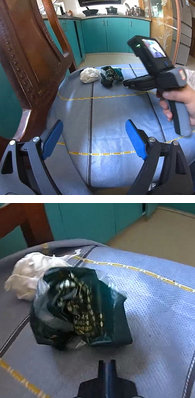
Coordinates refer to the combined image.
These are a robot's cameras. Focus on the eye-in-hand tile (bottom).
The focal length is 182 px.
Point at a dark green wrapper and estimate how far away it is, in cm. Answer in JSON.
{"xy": [81, 309], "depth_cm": 12.4}
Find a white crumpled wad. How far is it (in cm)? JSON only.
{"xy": [28, 273], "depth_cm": 17.0}
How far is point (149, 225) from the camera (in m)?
1.15
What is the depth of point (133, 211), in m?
1.02
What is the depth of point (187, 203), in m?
1.17
